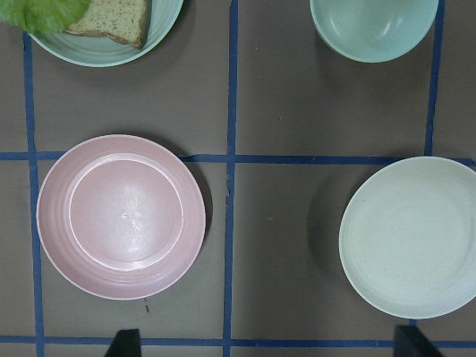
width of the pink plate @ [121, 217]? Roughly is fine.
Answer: 20 cm
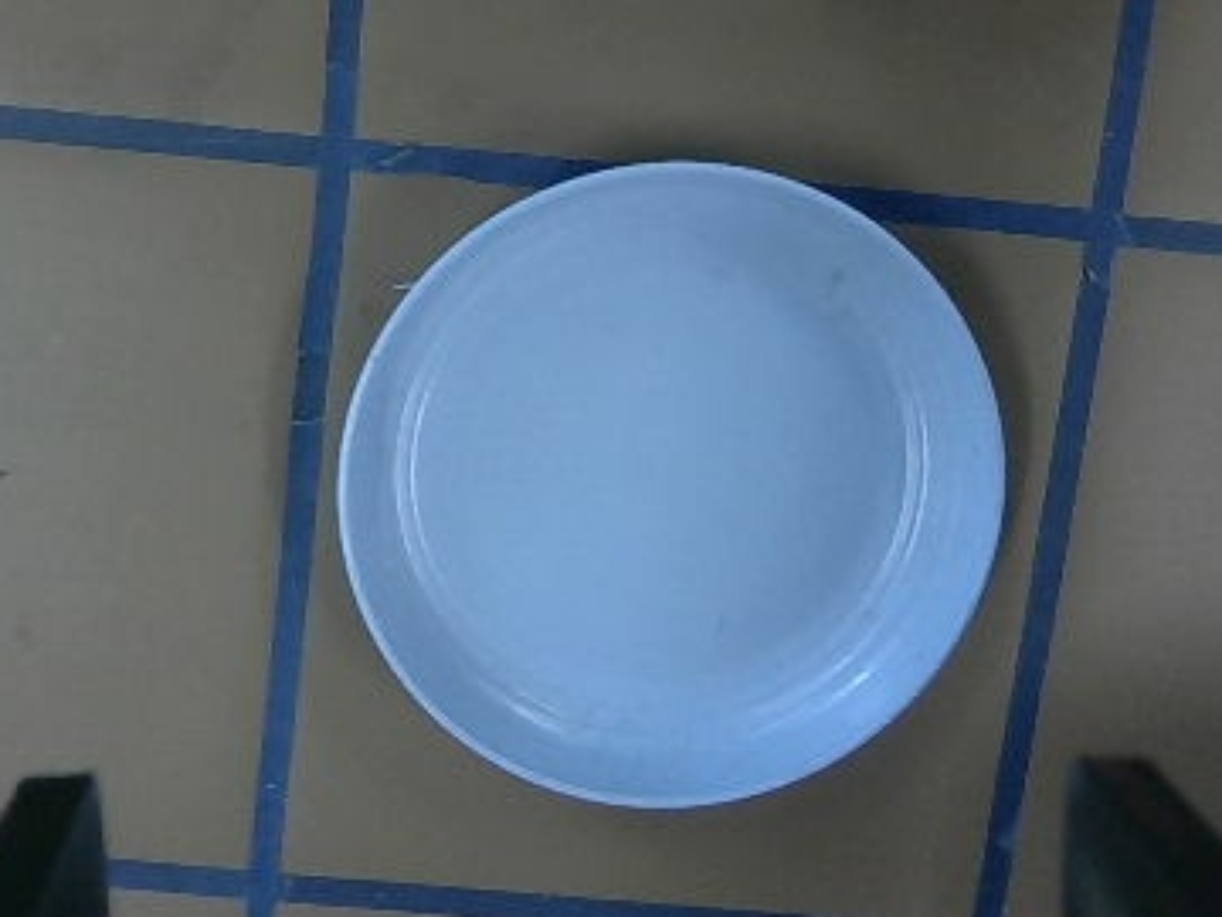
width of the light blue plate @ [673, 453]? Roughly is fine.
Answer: 20 cm
